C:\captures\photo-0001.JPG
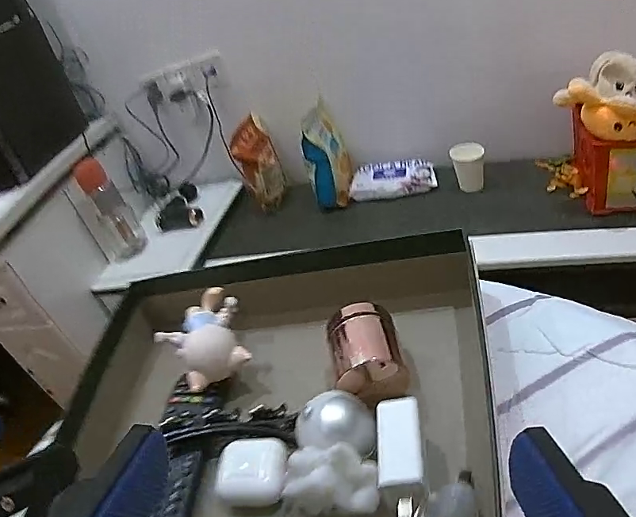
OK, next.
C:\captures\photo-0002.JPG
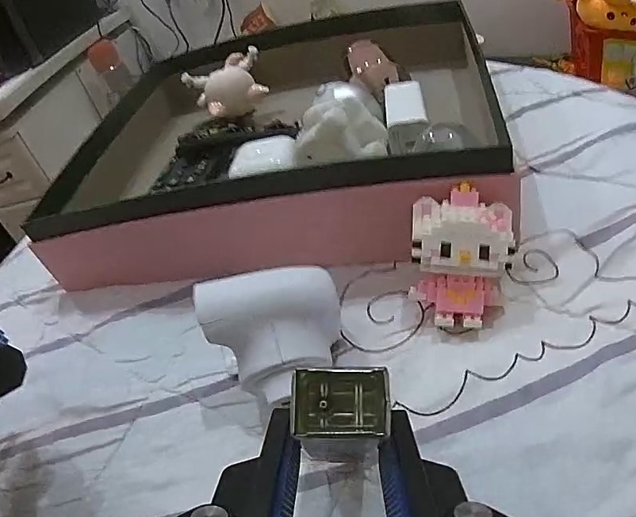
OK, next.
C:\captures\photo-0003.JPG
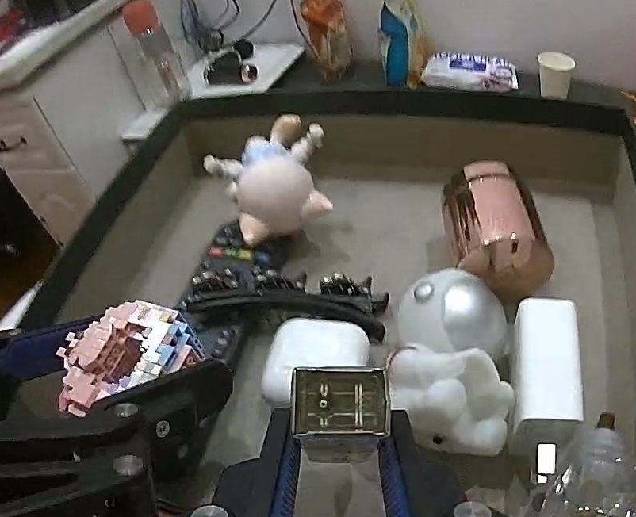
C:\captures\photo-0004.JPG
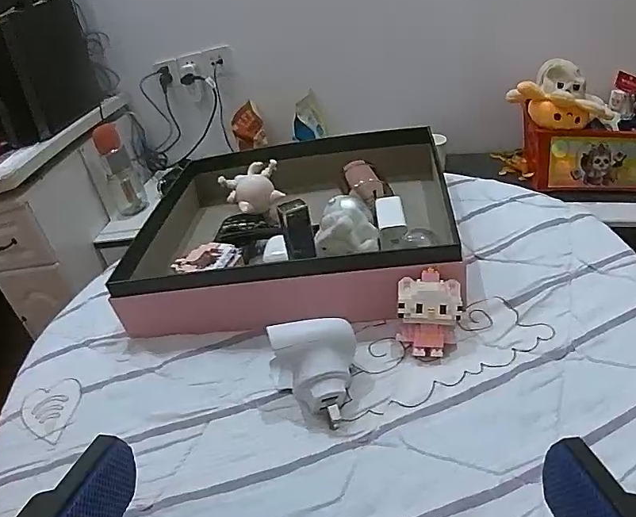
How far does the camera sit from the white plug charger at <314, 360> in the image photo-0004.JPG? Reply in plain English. It's 293 mm away.
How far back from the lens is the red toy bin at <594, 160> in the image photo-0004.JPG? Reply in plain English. Roughly 982 mm from the viewpoint.
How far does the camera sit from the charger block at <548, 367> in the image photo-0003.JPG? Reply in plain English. I'd estimate 152 mm.
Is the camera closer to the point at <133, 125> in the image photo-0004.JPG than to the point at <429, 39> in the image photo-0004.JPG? no
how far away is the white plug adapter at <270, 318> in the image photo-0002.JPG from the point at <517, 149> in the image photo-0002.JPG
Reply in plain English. About 189 mm.
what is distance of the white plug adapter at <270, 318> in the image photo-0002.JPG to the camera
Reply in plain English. Roughly 183 mm from the viewpoint.
